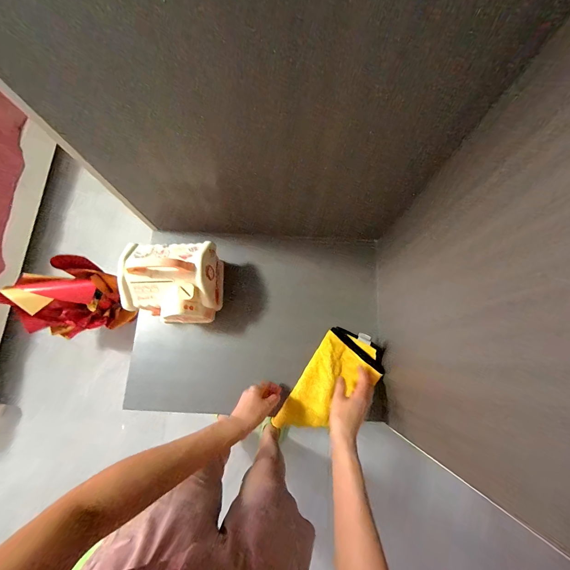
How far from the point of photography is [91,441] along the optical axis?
1.340 meters

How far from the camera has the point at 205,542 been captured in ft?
1.339

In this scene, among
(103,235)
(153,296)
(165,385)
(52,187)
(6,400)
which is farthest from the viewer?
(103,235)

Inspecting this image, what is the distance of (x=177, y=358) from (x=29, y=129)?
4.207 ft

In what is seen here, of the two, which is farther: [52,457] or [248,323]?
[52,457]

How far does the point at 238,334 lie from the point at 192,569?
41.6 centimetres

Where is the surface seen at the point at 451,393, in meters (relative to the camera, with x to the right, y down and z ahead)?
(0.234, 0.153, 0.382)

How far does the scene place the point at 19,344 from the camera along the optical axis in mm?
1168

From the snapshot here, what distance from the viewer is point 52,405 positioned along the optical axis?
124.9 cm

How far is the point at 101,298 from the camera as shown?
102.0 centimetres

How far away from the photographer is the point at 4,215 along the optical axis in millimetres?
1114

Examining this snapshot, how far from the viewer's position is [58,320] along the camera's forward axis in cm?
105.3

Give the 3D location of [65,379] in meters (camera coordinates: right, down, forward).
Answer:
(-1.040, 0.448, 1.280)

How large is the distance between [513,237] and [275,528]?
2.059 feet

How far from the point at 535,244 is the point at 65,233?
176.2cm

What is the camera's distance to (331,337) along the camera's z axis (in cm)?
61.5

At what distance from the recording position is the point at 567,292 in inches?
8.93

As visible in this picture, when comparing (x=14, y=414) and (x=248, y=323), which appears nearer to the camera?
(x=248, y=323)

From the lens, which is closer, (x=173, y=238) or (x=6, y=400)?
(x=173, y=238)

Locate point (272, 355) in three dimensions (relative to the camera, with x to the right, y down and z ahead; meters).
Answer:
(-0.032, 0.183, 0.704)

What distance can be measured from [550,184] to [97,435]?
1.824 metres

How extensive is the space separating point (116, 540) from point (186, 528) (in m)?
0.116

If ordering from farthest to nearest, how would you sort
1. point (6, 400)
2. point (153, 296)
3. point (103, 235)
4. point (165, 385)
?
point (103, 235)
point (6, 400)
point (165, 385)
point (153, 296)
